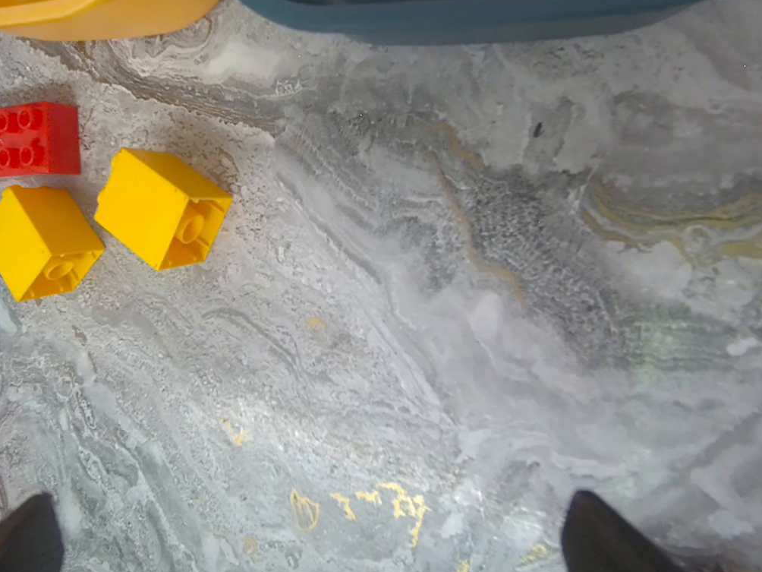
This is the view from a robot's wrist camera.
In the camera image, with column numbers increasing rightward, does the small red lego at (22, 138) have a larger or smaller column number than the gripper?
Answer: smaller
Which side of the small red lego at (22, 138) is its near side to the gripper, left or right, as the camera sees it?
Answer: right
